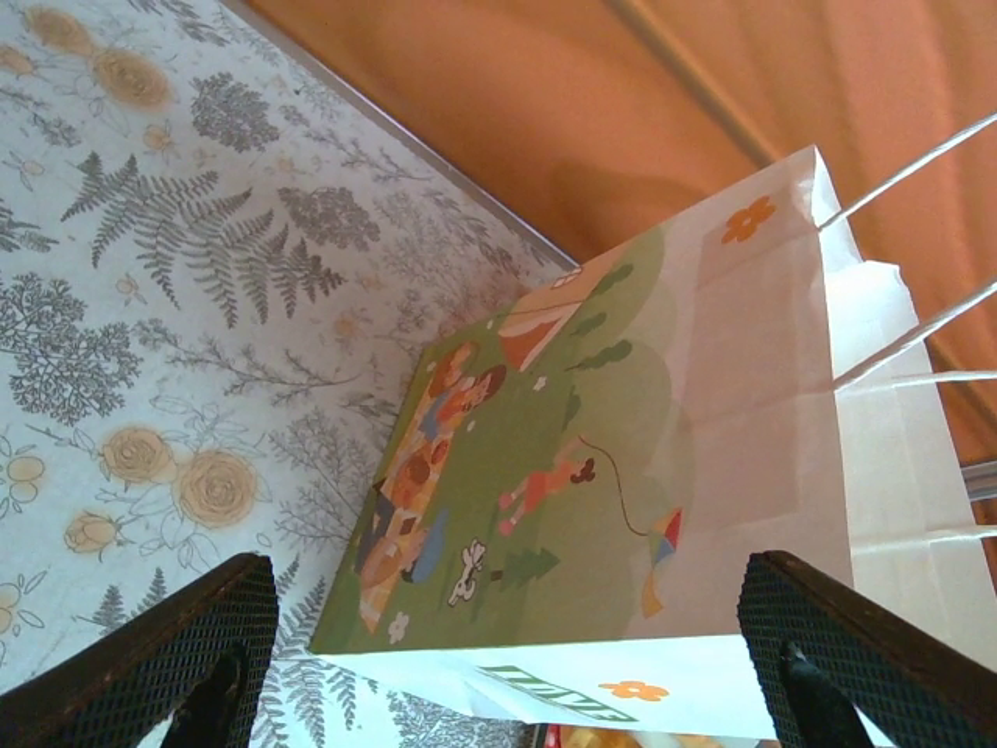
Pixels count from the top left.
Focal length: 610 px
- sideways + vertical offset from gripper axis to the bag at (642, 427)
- The in-plane displacement from the gripper axis to the bag at (642, 427) amounts to 4.8 centimeters to the right and 4.1 centimeters down.
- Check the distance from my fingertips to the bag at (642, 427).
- From the end effector fingertips to the bag at (642, 427) it is 13.0 centimeters.
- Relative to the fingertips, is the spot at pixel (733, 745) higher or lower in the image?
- In the image, the spot at pixel (733, 745) appears lower than the fingertips.
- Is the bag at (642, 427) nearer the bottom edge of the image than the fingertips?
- No.
